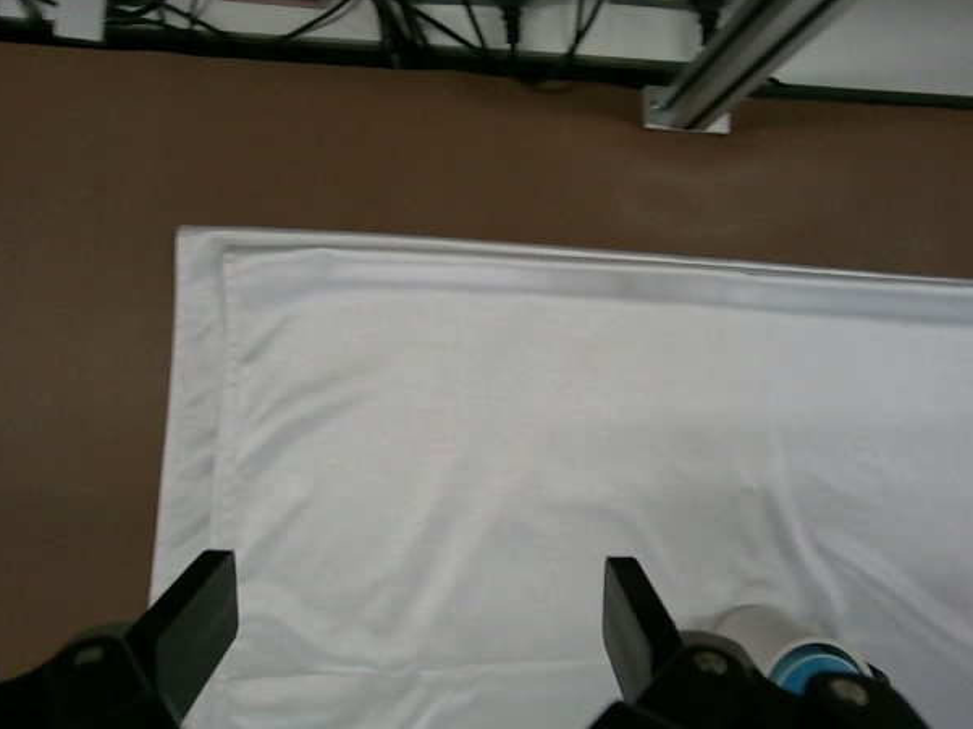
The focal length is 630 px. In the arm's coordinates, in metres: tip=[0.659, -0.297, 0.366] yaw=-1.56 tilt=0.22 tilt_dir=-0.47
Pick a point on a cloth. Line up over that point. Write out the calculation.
Cloth: pixel (421, 430)
Going straight down, the gripper lands at: (407, 468)
Offset right in the picture ~ 0.011 m
Offset up in the picture ~ 0.031 m
Picture right, in the arm's axes = (cos(yaw), sin(yaw)) = (cos(-1.56), sin(-1.56)) = (0.011, -1.000)
Picture up, in the arm's axes = (-sin(yaw), cos(yaw)) = (1.000, 0.011)
Move = offset right * picture right + offset up * picture up = 0.011 * (0.011, -1.000) + 0.031 * (1.000, 0.011) = (0.031, -0.011) m
New position = tip + move = (0.659, -0.297) + (0.031, -0.011) = (0.690, -0.308) m
Length of the move = sqrt(0.031**2 + (-0.011)**2) = 0.033 m
Already lined up (within 0.02 m)? 0.033 >= 0.02, so no
